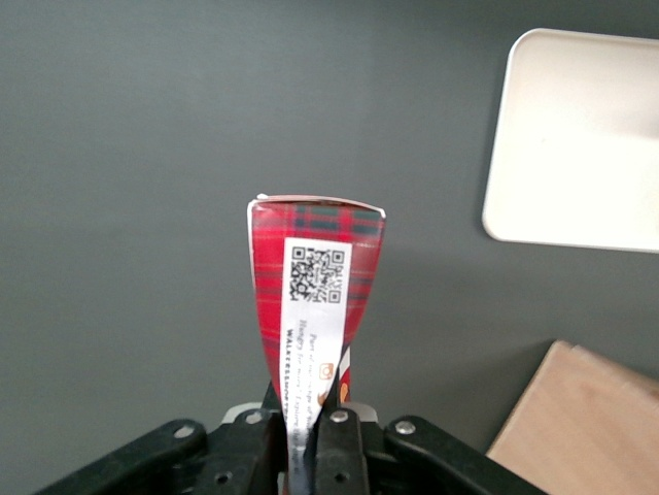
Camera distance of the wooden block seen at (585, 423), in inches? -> 18.6
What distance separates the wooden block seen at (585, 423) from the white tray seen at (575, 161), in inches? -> 13.0
